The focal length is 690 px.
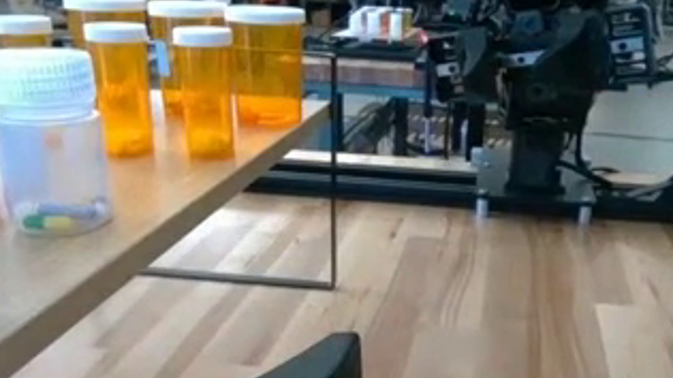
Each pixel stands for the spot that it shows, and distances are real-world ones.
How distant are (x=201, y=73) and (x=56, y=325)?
0.169 m

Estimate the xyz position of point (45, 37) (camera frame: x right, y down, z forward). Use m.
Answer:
(-0.134, -0.071, 0.369)

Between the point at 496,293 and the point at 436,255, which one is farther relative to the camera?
the point at 436,255

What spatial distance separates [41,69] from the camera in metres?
0.247

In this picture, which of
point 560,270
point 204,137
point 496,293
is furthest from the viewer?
point 560,270

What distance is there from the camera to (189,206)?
30.1 cm

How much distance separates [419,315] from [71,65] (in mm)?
324

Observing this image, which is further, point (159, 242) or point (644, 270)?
point (644, 270)

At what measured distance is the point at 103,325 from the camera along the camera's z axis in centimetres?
50.7

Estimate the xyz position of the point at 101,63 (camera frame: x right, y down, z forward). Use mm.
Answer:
(-106, -57, 355)

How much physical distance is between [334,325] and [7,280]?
29.1 centimetres

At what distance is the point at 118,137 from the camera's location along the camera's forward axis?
1.208 ft

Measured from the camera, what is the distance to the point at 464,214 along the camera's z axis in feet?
2.346

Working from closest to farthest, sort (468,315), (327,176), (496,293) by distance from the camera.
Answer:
(468,315), (496,293), (327,176)

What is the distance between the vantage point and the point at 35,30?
14.48 inches

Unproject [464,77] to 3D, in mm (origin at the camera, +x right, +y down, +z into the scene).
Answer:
(116, -100, 623)

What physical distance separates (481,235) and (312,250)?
0.533ft

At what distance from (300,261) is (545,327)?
0.221 metres

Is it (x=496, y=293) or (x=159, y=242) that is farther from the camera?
(x=496, y=293)

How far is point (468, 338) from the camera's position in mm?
472

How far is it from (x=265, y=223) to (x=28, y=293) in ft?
1.568

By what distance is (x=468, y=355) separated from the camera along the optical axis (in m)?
0.450

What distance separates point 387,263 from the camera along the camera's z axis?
0.601 meters
